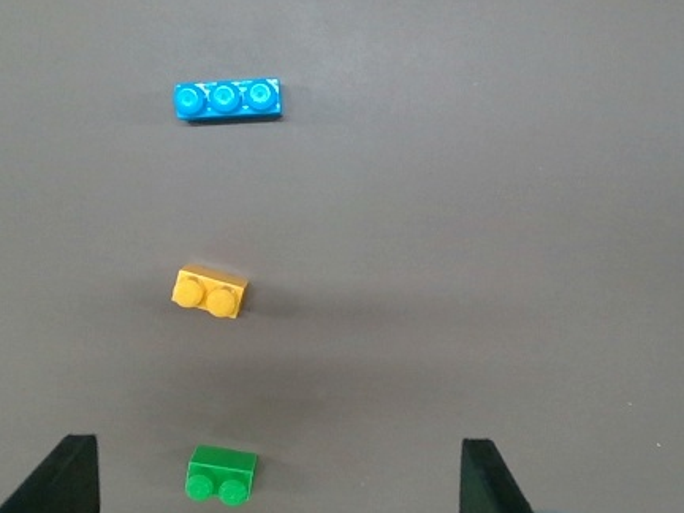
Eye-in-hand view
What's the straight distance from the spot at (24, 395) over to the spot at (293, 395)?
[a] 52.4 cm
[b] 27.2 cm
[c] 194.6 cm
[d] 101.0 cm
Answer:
b
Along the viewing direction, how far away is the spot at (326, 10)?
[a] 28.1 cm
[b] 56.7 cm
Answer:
b
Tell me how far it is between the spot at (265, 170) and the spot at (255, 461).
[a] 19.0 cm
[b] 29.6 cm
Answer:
b
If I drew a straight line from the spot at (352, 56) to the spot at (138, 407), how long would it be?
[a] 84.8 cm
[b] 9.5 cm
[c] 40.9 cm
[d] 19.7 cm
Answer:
c
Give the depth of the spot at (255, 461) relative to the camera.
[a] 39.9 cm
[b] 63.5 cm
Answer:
b
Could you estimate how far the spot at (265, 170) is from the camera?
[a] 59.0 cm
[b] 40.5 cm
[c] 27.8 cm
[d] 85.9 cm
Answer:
a
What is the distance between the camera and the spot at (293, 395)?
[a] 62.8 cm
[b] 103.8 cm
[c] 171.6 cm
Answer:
a
